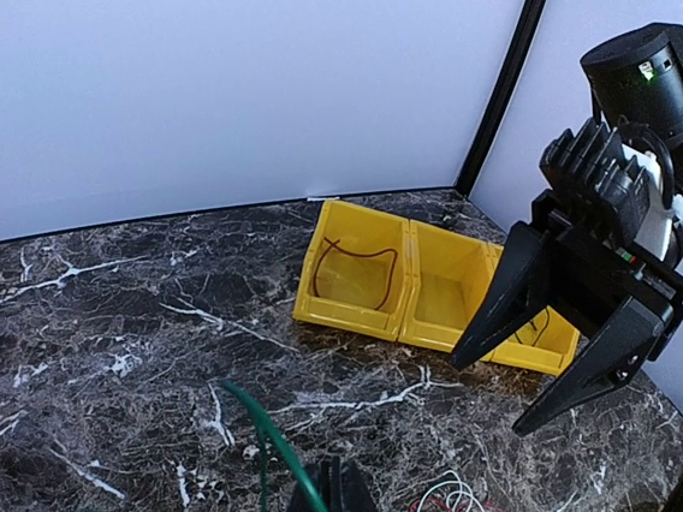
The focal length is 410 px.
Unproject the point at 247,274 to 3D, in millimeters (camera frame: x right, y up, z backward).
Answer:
(-121, -24, -518)

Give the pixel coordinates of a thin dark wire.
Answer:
(356,265)

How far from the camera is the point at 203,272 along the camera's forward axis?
1.651 feet

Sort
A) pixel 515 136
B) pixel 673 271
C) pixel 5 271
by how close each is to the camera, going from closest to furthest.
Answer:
pixel 673 271, pixel 5 271, pixel 515 136

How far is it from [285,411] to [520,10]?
2.723ft

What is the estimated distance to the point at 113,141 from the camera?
484 millimetres

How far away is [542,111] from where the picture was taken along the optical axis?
0.74 m

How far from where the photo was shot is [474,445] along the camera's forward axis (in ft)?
1.30

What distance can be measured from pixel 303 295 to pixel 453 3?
560 mm

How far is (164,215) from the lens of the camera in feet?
1.97

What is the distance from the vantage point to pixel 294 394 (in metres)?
0.40

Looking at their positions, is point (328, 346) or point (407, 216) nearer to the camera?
point (328, 346)

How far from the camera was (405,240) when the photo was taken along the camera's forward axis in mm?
522

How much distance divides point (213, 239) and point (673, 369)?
80.8cm

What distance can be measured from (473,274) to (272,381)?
0.32m

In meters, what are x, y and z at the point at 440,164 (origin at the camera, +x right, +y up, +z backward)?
(0.215, 0.198, -0.860)

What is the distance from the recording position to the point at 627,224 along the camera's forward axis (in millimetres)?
123
